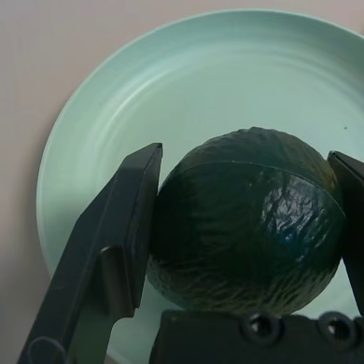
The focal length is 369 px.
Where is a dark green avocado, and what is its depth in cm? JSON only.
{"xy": [245, 219], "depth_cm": 8.8}
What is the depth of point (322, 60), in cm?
20.9
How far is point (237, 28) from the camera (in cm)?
21.9
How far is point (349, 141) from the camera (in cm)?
19.0
